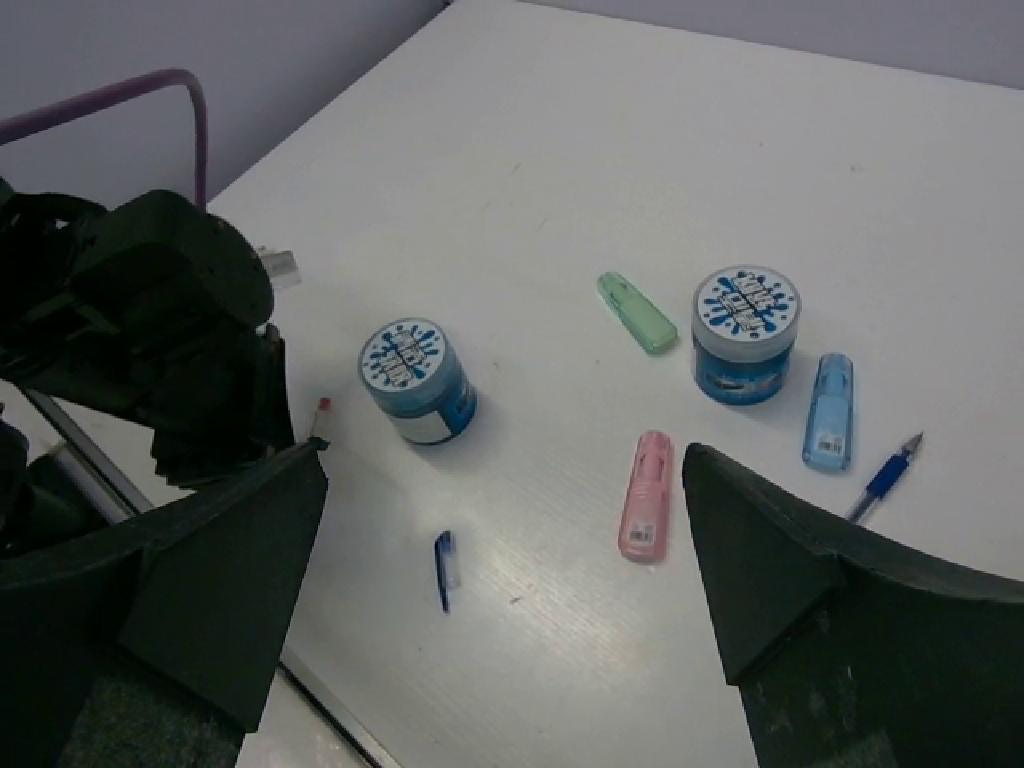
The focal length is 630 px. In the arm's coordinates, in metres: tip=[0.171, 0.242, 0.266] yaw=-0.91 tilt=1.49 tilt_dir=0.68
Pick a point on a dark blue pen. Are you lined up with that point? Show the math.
Dark blue pen: at (884, 480)
Going straight down, the gripper lands at: (625, 668)
Gap right in the image ≈ 0.162 m
Gap up in the image ≈ 0.096 m
Image right, in the arm's axes = (cos(yaw), sin(yaw)) = (cos(-0.91), sin(-0.91)) = (0.614, -0.790)
Image up, in the arm's axes = (-sin(yaw), cos(yaw)) = (0.790, 0.614)
Move = gap right · image right + gap up · image up = 0.162 · (0.614, -0.790) + 0.096 · (0.790, 0.614) = (0.175, -0.069) m
Goal = tip + move = (0.171, 0.242) + (0.175, -0.069) = (0.346, 0.173) m
Length of the move = √(0.175² + (-0.069)²) = 0.188 m
Lined up (within 0.02 m)? 0.188 ≥ 0.02, so no
